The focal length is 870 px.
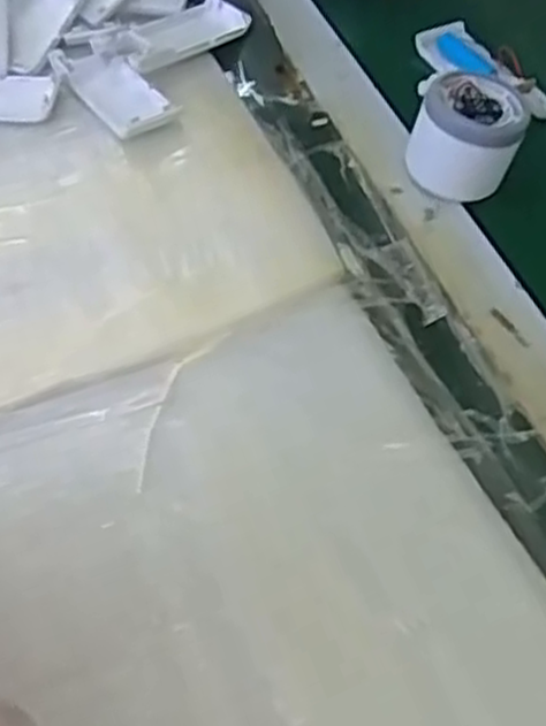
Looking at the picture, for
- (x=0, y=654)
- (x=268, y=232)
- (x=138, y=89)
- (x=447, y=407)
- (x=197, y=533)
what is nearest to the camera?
(x=0, y=654)

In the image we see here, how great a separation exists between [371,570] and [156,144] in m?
0.274

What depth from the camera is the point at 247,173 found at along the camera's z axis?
0.492 metres

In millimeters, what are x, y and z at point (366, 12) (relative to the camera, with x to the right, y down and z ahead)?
(127, -475, 1163)

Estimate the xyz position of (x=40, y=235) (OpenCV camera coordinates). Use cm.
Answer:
(-12.4, -6.8, 46.2)

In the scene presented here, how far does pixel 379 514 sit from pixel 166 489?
95 mm

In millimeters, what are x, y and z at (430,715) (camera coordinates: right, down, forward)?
(60, 134, 338)

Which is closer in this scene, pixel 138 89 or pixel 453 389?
pixel 453 389

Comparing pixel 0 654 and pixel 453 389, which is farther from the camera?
pixel 453 389

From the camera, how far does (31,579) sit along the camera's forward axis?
0.364 metres

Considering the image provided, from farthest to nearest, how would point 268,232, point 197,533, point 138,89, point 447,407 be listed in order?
point 138,89 → point 268,232 → point 447,407 → point 197,533

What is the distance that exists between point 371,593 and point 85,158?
0.291 meters

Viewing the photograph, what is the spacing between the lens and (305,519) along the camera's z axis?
38.3 cm

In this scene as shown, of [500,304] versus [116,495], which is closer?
[116,495]

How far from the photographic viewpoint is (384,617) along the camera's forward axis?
0.357 metres

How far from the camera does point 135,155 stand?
496 millimetres

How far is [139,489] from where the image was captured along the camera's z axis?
0.389 meters

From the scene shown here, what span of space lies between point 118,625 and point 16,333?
152 mm

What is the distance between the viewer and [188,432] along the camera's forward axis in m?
0.407

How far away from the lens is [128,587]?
364 millimetres

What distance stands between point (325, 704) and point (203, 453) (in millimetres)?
120

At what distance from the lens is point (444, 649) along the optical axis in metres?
0.348

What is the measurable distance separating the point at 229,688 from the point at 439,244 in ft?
0.863
